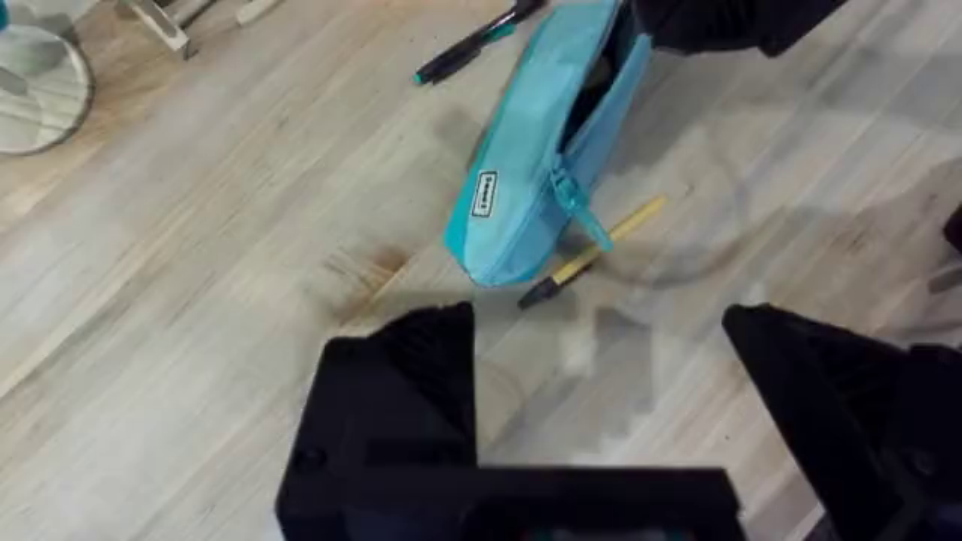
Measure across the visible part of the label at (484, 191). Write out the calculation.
Physical size ~ 3.1 cm
Opposite edges: (480, 217), (489, 171)
Size in pixels = sqrt((489 - 480)**2 + (217 - 171)**2) = 47 px
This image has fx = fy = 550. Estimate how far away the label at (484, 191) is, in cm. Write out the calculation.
Depth = focal length * physical size / size in pixels = 550 * 3.1 / 47 = 36.3 cm
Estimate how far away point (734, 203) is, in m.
0.439
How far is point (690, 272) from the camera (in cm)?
43.0
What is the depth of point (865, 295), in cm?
43.6
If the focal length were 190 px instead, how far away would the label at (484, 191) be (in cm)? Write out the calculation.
Depth = focal length * physical size / size in pixels = 190 * 3.1 / 47 = 12.5 cm
